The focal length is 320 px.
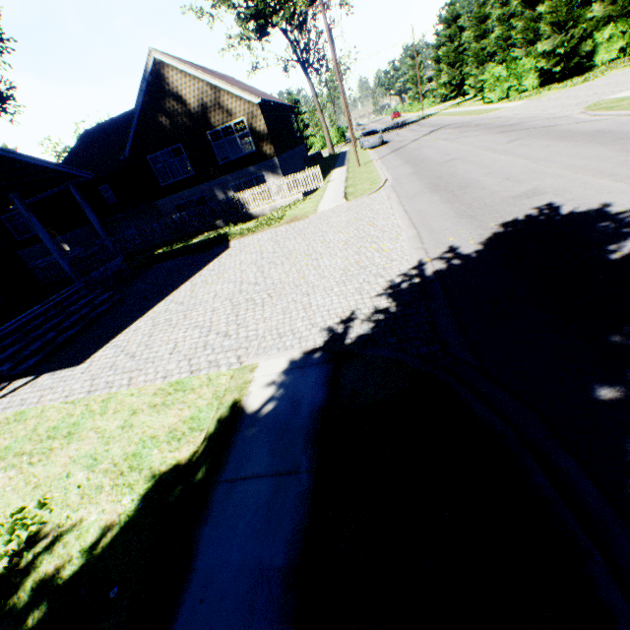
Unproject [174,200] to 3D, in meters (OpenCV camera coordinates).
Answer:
(-10.78, -8.81, 24.20)

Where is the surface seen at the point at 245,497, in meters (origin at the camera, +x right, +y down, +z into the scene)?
(-0.72, 1.89, 3.27)

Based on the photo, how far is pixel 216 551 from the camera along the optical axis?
2.90 metres

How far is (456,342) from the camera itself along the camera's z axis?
14.3 feet

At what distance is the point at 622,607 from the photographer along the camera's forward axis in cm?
187

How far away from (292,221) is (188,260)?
16.7 feet

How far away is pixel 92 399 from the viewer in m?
6.31

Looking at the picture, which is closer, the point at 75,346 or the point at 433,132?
the point at 75,346

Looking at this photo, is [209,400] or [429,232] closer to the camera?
[209,400]

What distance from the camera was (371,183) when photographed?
15.7 meters

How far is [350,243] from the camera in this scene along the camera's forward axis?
9.06 meters

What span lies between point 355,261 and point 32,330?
10.7 meters

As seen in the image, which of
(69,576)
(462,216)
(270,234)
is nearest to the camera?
(69,576)

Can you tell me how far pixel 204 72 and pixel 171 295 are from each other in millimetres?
17730

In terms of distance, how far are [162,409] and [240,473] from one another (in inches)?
95.5

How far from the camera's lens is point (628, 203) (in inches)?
241

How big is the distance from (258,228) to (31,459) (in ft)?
40.2

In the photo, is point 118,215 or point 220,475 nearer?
point 220,475

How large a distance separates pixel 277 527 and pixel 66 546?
2655mm

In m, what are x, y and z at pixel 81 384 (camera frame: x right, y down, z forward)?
(-5.19, 1.54, 7.00)

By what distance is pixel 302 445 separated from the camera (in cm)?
360

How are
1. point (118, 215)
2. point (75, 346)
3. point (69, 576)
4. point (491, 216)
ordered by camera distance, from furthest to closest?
1. point (118, 215)
2. point (75, 346)
3. point (491, 216)
4. point (69, 576)

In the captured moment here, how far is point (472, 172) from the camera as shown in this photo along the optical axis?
1166 centimetres
